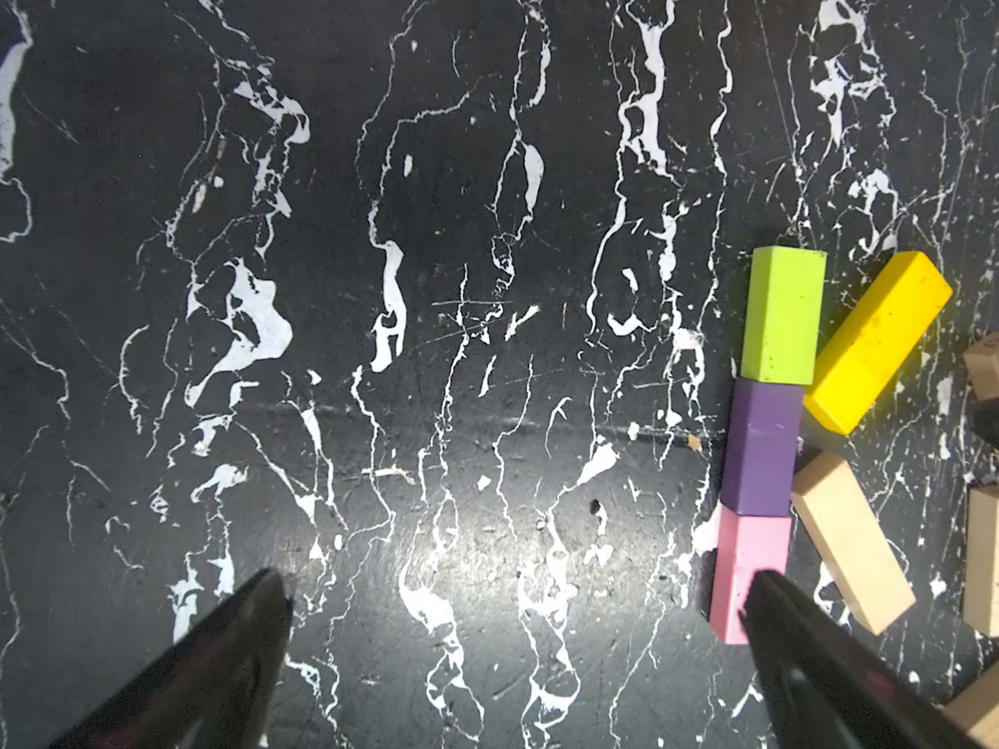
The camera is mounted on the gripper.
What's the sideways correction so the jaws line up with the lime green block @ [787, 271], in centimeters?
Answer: right: 12.3 cm
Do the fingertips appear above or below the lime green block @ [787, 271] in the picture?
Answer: below
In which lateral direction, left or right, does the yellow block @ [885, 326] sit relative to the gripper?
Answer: right
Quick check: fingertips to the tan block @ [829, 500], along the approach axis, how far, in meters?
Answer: about 0.111 m
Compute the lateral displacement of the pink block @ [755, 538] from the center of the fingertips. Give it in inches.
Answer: right: 4.4 in
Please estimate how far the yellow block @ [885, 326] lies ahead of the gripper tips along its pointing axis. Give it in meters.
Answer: about 0.147 m
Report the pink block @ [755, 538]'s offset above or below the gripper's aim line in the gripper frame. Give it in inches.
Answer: down: 3.8 in
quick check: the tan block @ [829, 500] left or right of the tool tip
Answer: right
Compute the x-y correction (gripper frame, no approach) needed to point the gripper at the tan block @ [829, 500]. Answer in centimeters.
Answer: right: 15.2 cm / down: 8.7 cm
